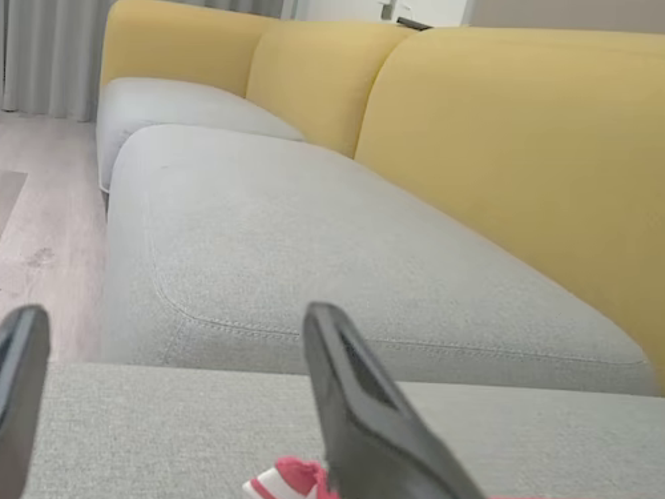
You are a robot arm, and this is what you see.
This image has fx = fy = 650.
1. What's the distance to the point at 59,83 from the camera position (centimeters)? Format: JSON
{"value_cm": 333}
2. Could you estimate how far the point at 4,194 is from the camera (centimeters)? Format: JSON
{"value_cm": 187}
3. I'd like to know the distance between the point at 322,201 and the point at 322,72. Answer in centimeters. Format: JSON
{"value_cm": 112}
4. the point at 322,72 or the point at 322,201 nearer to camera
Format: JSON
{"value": "point at 322,201"}
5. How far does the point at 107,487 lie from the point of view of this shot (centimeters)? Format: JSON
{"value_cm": 27}
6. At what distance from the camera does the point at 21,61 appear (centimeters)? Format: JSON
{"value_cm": 323}
